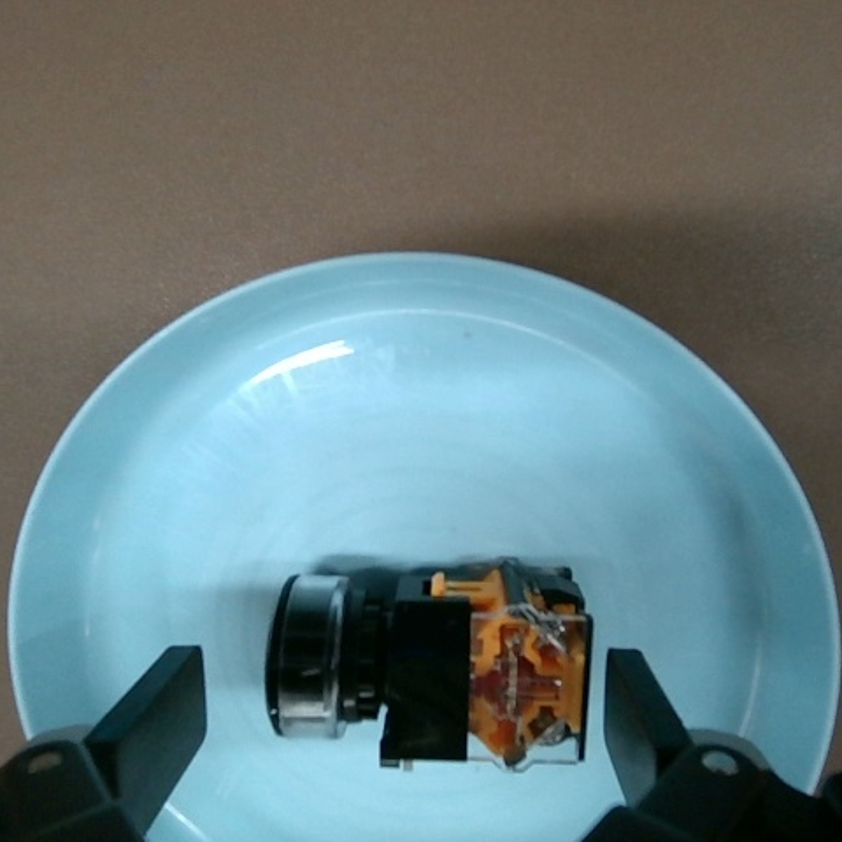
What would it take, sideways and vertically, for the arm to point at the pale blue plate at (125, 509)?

left 64 millimetres; up 44 millimetres

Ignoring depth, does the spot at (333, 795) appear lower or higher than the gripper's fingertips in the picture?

lower

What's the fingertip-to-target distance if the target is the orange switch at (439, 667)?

31 millimetres

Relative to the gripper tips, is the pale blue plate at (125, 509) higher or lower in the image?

higher

